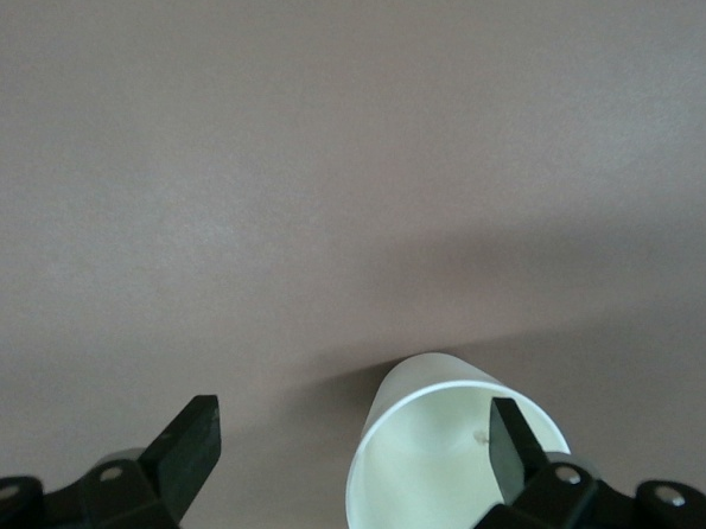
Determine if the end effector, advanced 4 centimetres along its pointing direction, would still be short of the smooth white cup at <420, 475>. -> Yes.
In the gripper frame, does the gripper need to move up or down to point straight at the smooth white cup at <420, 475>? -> Shift down.
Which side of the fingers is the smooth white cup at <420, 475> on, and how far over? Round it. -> About 3 centimetres right.
